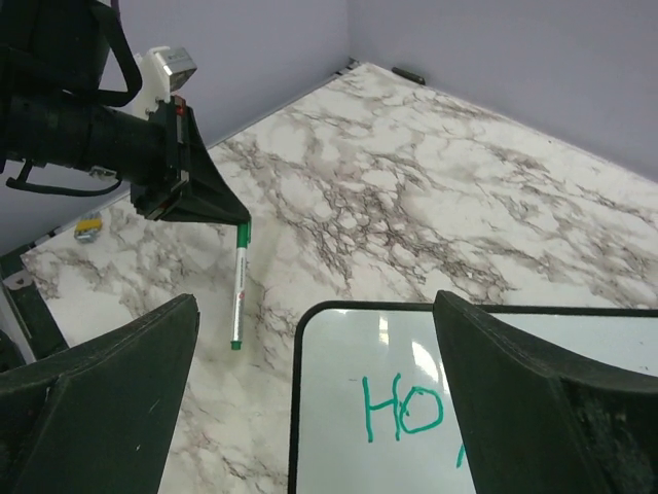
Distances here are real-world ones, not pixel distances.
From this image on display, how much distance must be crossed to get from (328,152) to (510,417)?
59.7 cm

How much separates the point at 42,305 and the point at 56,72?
360mm

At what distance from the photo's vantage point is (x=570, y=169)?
59.0 cm

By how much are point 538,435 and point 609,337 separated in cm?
22.3

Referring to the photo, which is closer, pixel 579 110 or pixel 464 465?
pixel 464 465

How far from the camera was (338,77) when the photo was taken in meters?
0.81

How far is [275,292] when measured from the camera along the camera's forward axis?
0.49 meters

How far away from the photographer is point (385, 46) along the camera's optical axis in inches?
31.28

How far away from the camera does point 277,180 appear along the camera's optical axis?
0.62 metres

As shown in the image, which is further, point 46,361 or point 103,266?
point 103,266

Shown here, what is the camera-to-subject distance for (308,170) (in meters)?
0.63

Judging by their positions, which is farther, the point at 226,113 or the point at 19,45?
the point at 226,113

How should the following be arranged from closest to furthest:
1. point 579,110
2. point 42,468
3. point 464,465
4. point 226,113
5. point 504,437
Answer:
1. point 42,468
2. point 504,437
3. point 464,465
4. point 579,110
5. point 226,113

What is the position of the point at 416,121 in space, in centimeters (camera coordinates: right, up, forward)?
(14.6, 21.8, 68.9)

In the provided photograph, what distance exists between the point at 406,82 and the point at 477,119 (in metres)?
0.17

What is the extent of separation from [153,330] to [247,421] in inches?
12.73

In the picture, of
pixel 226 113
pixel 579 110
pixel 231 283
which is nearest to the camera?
pixel 231 283

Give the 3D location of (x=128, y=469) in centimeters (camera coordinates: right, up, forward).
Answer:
(-5.0, -5.4, 9.7)

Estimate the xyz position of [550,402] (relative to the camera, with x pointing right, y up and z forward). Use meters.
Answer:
(0.040, -0.028, 0.074)

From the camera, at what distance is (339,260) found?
0.51 metres

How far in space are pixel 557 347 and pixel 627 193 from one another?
0.59 meters

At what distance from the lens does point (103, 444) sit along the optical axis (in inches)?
3.44

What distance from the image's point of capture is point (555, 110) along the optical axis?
0.62m
